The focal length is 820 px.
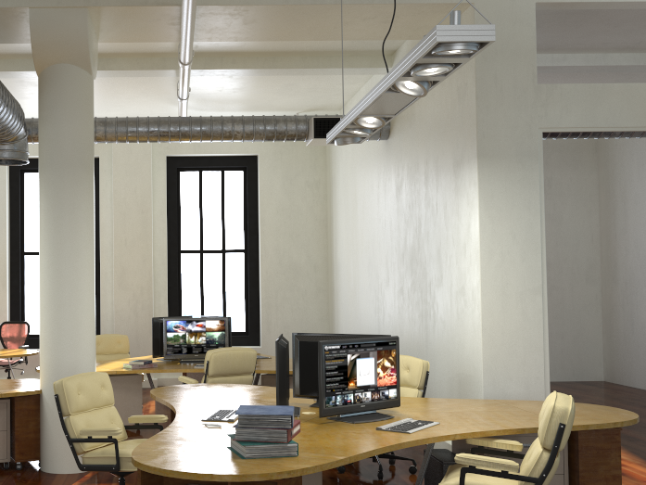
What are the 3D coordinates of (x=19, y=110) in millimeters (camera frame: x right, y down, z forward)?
(-3265, -1440, 8551)

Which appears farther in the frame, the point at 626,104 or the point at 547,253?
the point at 547,253

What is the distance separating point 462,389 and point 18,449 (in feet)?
13.6

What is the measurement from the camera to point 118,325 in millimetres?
13380

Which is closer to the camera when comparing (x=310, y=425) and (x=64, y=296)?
(x=310, y=425)

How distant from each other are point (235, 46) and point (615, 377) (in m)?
8.98

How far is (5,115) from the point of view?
796 centimetres

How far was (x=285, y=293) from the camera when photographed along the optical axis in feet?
46.5

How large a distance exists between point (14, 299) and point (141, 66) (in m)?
5.77

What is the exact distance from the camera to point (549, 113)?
772cm

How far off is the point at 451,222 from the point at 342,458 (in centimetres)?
419

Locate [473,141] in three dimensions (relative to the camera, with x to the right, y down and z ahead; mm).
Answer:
(1299, -893, 7680)

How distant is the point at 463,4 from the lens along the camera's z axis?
7.67m

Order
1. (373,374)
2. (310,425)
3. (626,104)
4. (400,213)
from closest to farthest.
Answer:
(310,425), (373,374), (626,104), (400,213)

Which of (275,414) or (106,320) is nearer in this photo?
(275,414)

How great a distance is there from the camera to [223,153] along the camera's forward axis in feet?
46.3

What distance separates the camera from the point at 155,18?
24.5ft

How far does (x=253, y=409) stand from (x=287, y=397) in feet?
4.30

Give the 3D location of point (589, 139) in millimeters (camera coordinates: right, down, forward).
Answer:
(4506, -1762, 15283)

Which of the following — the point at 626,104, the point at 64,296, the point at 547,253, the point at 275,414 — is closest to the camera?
the point at 275,414

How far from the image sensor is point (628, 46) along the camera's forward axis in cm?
1054

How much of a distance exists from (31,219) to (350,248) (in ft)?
34.1

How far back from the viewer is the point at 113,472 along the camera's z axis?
574 cm
